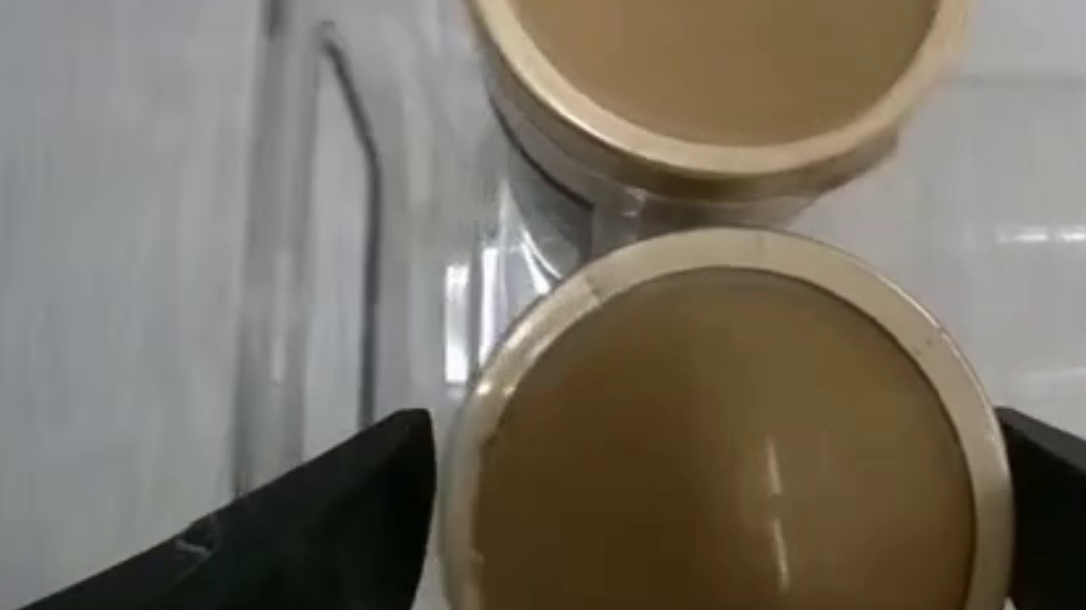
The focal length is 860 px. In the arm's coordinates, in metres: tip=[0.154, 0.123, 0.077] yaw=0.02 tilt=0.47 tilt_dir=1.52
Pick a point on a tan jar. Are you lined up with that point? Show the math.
Tan jar: pixel (720, 496)
Where the gripper would land: (723, 458)
Gap right in the picture ≈ -0.003 m
Gap up in the picture ≈ -0.003 m
Picture right, in the arm's axes = (cos(yaw), sin(yaw)) = (cos(0.02), sin(0.02)) = (1.000, 0.020)
Picture up, in the arm's axes = (-sin(yaw), cos(yaw)) = (-0.020, 1.000)
Move = gap right × picture right + gap up × picture up = -0.003 × (1.000, 0.020) + (-0.003) × (-0.020, 1.000) = (-0.003, -0.003) m
New position = tip + move = (0.154, 0.123) + (-0.003, -0.003) = (0.151, 0.120) m
Distance to move = √((-0.003)² + (-0.003)²) = 0.004 m
Lined up (within 0.02 m)? 0.004 < 0.02, so yes
